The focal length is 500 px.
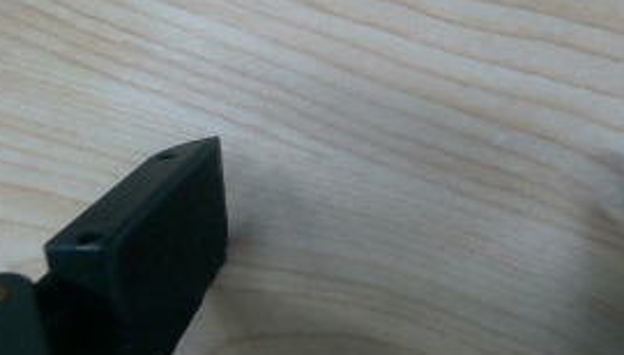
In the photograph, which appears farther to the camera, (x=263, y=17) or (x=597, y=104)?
(x=263, y=17)

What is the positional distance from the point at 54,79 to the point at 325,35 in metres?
0.07

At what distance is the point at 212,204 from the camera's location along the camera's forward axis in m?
0.09

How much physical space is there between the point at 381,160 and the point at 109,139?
61 millimetres

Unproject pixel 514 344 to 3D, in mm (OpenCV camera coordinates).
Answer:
(37, 31, 90)

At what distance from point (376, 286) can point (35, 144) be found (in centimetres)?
8.3

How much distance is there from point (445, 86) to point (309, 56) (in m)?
0.03

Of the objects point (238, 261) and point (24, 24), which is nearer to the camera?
point (238, 261)

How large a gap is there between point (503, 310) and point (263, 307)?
0.04 m

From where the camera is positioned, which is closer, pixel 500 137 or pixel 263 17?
pixel 500 137

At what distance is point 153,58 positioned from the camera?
12.7 cm

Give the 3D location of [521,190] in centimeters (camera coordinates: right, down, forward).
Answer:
(4.4, 0.3, 10.1)

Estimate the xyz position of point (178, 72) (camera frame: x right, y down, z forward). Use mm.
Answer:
(-32, -25, 124)

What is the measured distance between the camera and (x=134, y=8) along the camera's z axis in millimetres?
135

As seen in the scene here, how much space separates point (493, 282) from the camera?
0.310ft

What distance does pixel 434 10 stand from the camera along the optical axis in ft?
0.40

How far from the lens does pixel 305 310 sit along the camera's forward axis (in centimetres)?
9.7

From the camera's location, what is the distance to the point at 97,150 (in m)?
0.12

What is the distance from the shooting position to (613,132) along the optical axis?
0.10 meters

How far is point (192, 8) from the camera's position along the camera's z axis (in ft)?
0.43

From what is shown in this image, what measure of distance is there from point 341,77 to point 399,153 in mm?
24
